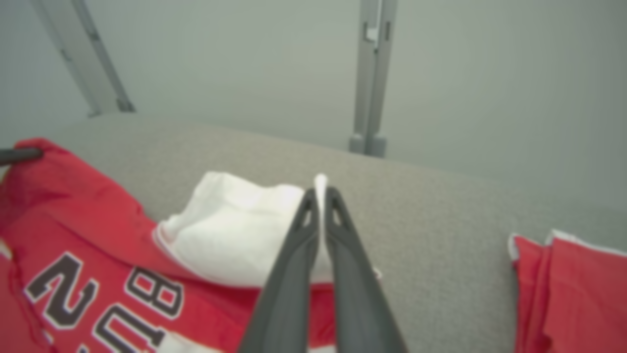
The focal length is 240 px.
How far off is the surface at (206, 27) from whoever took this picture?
25.5 inches

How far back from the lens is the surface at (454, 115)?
21.3 inches

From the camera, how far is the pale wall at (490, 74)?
18.5 inches

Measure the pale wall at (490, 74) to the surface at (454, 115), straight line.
4.0 inches

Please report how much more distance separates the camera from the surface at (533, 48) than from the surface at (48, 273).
8.6 inches

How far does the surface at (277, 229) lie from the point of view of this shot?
4.2 inches

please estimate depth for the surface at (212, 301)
7.0 inches

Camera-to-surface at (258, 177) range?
11.9 inches

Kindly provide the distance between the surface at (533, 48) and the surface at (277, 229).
22.6 inches

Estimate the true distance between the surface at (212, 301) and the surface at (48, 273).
6.5 inches

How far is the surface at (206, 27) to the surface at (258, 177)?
22.7 inches

